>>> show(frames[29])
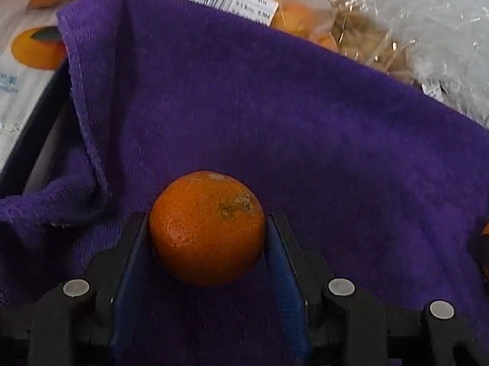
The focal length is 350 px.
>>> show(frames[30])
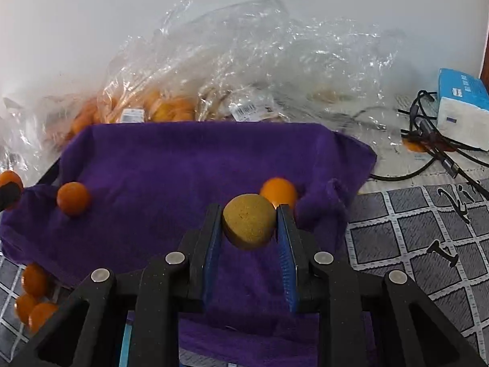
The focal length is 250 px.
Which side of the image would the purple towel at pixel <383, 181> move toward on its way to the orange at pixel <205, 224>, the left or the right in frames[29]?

Left.

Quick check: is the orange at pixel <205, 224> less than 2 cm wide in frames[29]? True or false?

False.

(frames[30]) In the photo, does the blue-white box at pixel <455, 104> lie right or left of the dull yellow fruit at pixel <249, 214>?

Right.

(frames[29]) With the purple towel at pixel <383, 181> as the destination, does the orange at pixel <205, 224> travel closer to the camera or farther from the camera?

Farther.

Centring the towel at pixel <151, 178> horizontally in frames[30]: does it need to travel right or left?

Right.

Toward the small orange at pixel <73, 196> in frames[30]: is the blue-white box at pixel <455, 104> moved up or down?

Down.

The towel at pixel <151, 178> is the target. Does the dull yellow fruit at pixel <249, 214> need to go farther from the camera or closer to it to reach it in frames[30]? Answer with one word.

Farther.

